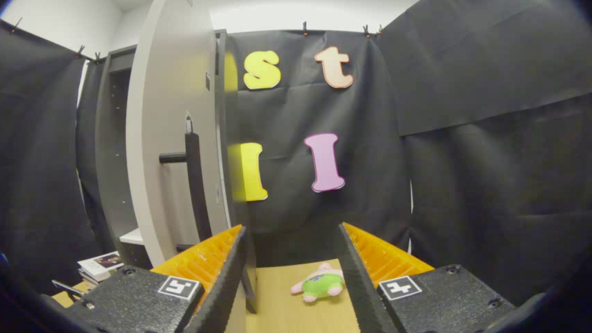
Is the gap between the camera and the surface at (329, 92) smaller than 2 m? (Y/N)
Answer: Y
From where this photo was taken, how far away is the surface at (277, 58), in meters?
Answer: 0.999 m
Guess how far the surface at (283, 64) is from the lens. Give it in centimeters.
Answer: 100.7 cm
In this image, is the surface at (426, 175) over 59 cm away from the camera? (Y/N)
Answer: Y
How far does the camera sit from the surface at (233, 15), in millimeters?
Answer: 1159 mm
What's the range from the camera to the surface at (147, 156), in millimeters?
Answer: 139 mm
